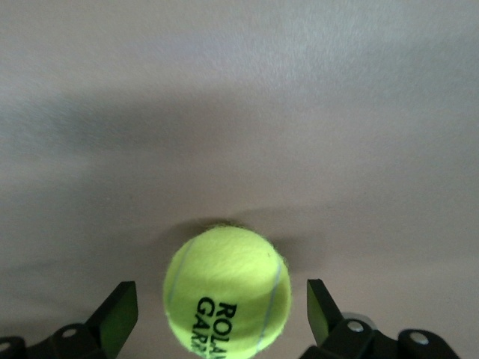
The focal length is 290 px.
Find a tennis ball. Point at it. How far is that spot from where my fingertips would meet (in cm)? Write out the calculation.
Where the fingertips would meet: pixel (222, 286), depth ≈ 16.4 cm
Tennis ball: pixel (227, 286), depth ≈ 13.2 cm
Forward = object depth − fingertip depth = 13.2 − 16.4 = -3.2 cm
Right of the fingertips ≈ 0.4 cm
Down from the fingertips ≈ -1.1 cm
Straight-line distance = √(forward² + right² + down²) = √((-3.2)² + 0.4² + (-1.1)²) = 3.4 cm
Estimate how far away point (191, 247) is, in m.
0.151
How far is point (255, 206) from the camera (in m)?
0.181
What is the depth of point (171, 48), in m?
0.152
